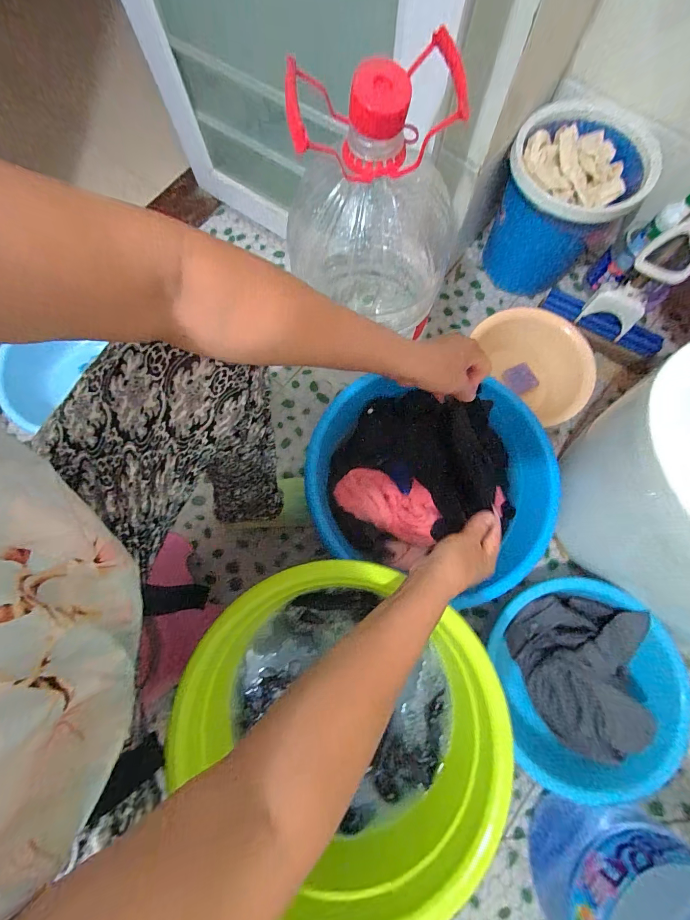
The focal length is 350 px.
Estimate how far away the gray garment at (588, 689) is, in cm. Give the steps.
Endpoints: (586, 597), (586, 758)
Actual span ≈ 29.3 cm
Apparent span = 758 - 597 = 161 px
Depth = focal length * actual span / apparent span = 350 * 29.3 / 161 = 63.7 cm
